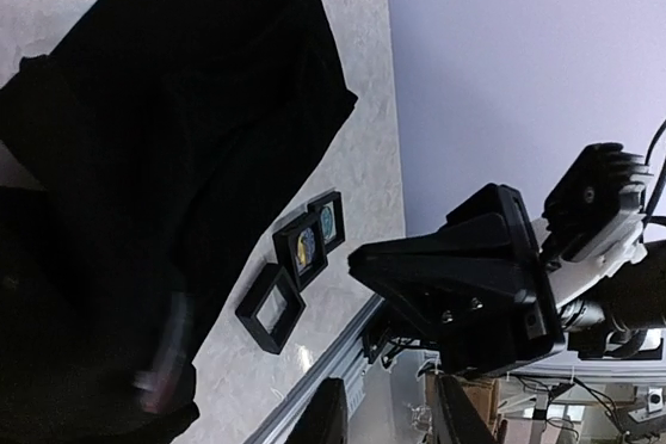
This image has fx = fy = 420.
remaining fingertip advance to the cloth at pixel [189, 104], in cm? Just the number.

24

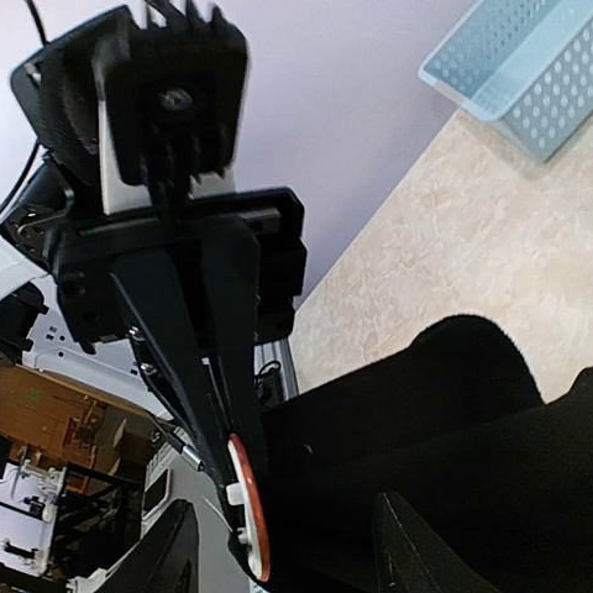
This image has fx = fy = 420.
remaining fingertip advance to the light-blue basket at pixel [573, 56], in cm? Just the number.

26

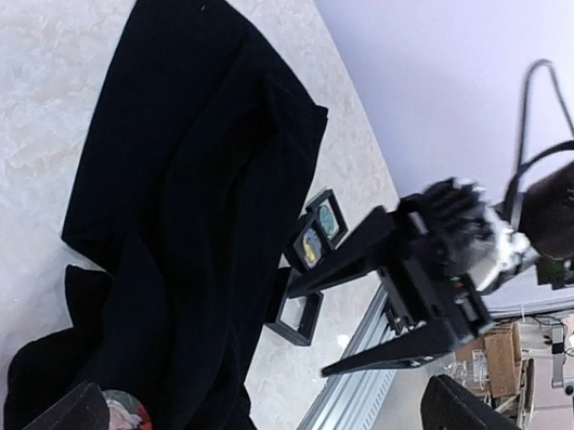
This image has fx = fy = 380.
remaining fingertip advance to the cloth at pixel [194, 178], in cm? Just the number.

27

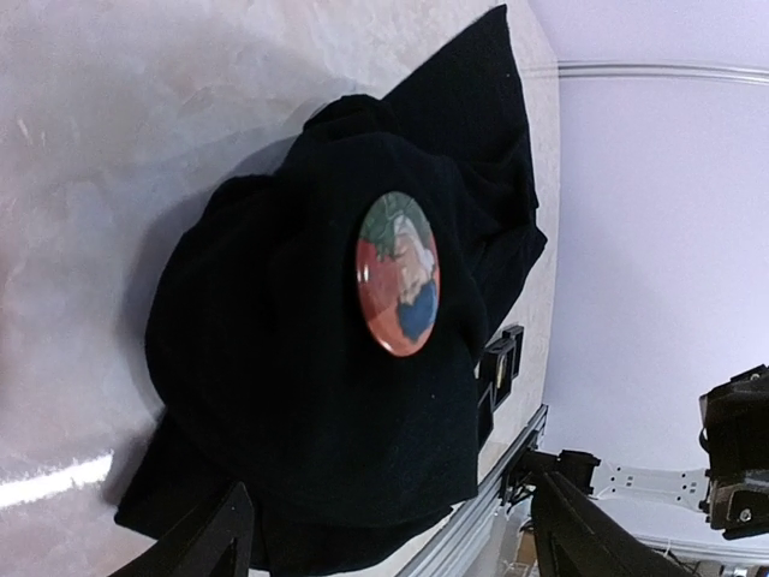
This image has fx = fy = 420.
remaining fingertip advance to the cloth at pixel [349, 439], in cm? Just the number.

2

